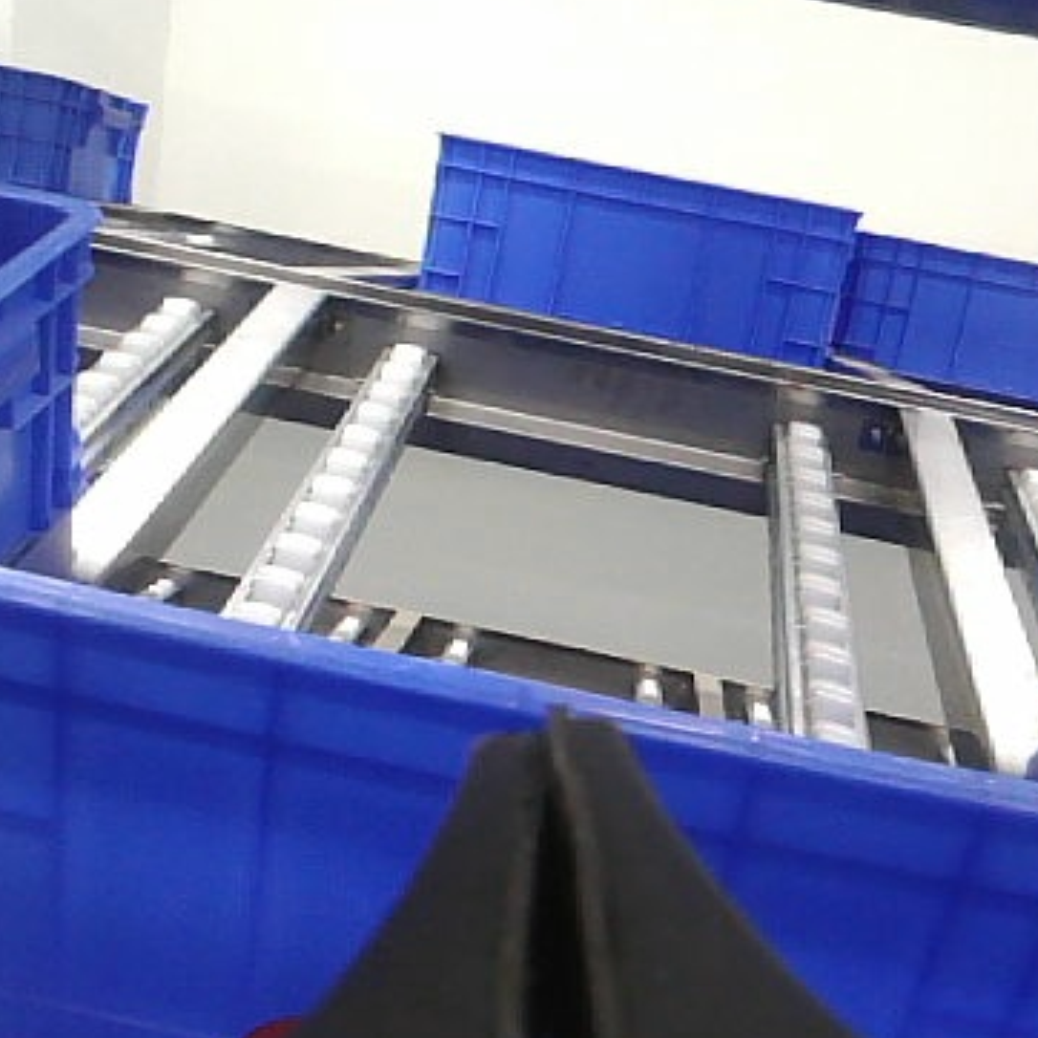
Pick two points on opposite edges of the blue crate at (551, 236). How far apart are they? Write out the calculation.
Real size ≈ 41.3 cm
Edge pixels: (432, 213), (838, 289)
Size in pixels = sqrt((838 - 432)^2 + (289 - 213)^2) = 413 px
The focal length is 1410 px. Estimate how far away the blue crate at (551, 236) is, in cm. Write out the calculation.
Depth = focal length * real size / size in pixels = 1410 * 41.3 / 413 = 141.0 cm
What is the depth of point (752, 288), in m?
1.413
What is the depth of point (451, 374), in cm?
108.1
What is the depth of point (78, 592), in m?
0.413
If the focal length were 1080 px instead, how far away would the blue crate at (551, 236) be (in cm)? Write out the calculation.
Depth = focal length * real size / size in pixels = 1080 * 41.3 / 413 = 108.0 cm
